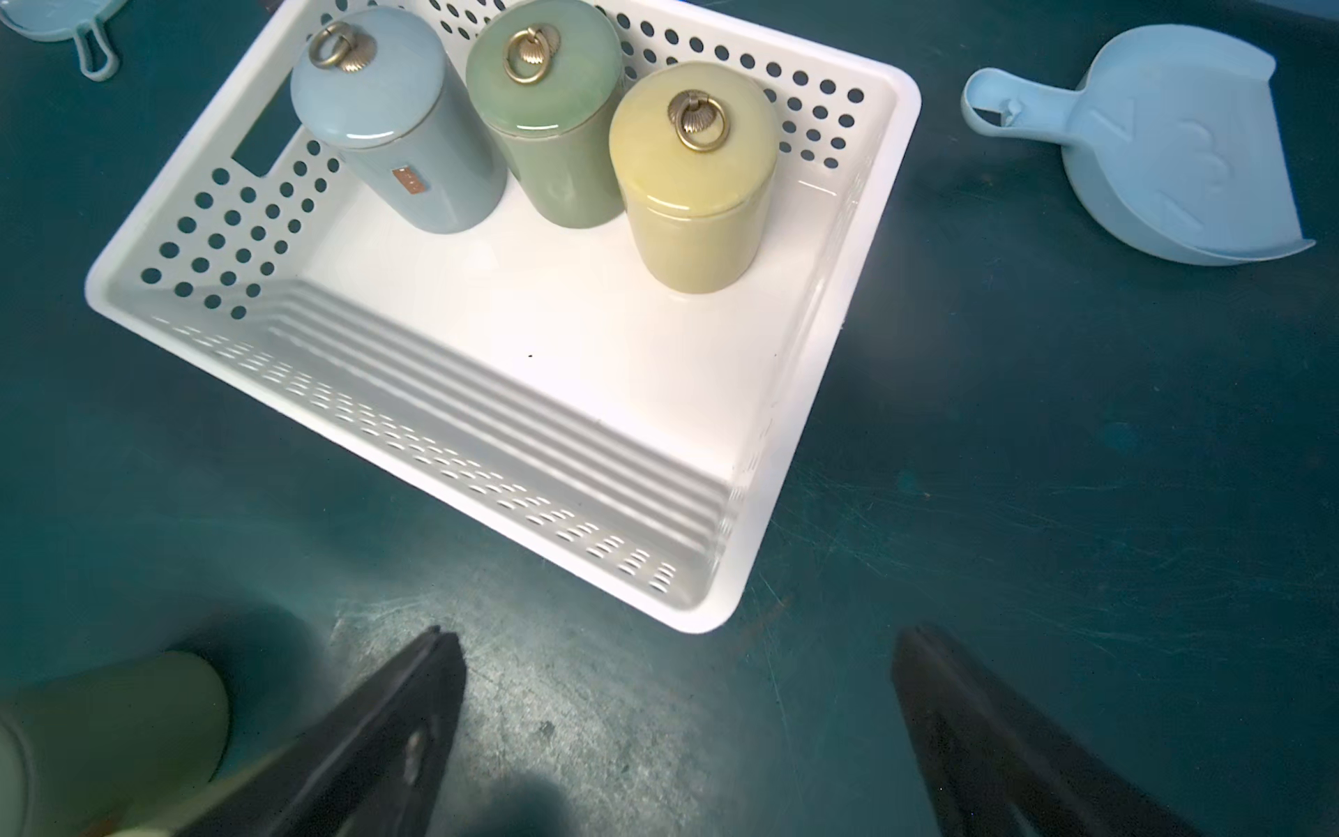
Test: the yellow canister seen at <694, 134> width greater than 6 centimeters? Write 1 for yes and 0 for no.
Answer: 1
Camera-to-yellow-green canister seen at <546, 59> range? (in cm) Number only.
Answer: 22.5
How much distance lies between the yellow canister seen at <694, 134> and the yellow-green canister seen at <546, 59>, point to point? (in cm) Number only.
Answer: 8.2
